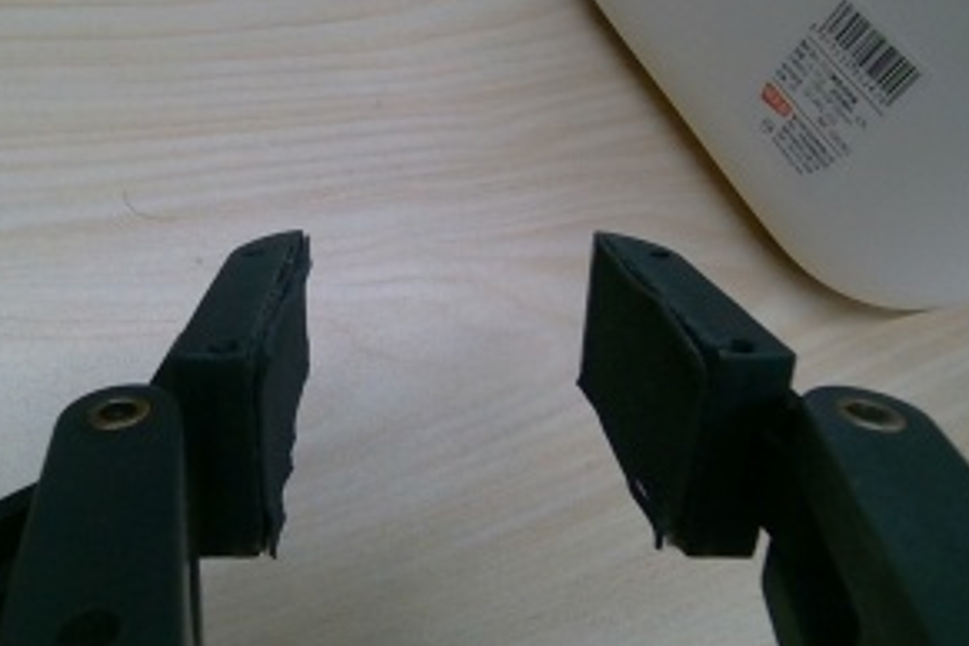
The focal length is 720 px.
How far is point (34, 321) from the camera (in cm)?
14.7
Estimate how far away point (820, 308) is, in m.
0.191
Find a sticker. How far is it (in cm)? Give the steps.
Position in the image: (844, 78)
Endpoints: (778, 149), (883, 33)
Apparent size = sqrt((883 - 778)**2 + (149 - 33)**2) = 156 px
True size ~ 3.4 cm
Distance from the camera = focal length * true size / apparent size = 720 * 3.4 / 156 = 15.7 cm
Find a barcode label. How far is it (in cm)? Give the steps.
Position in the image: (847, 28)
Endpoints: (829, 15), (905, 91)
Apparent size = sqrt((905 - 829)**2 + (91 - 15)**2) = 107 px
True size ~ 2.3 cm
Distance from the camera = focal length * true size / apparent size = 720 * 2.3 / 107 = 15.5 cm
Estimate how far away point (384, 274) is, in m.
0.170
